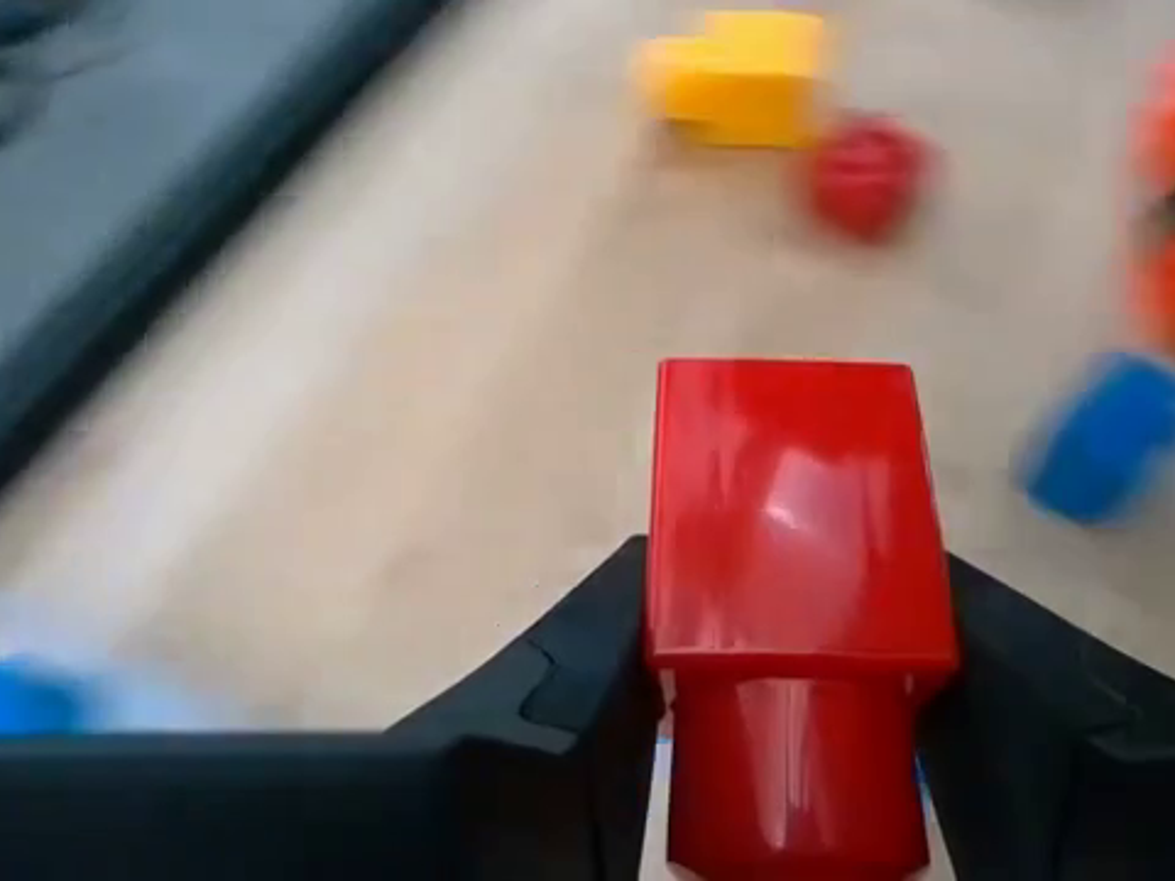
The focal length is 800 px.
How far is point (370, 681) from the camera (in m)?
0.202
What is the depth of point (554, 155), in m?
0.284
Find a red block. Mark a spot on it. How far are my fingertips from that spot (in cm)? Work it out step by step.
Where the fingertips would meet: pixel (775, 587), depth ≈ 11.0 cm
Red block: pixel (787, 551), depth ≈ 8.4 cm
Forward = object depth − fingertip depth = 8.4 − 11.0 = -2.6 cm
Right of the fingertips ≈ -0.1 cm
Down from the fingertips ≈ -0.8 cm
Total distance = √(forward² + right² + down²) = √((-2.6)² + (-0.1)² + (-0.8)²) = 2.7 cm
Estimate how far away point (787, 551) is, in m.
0.084
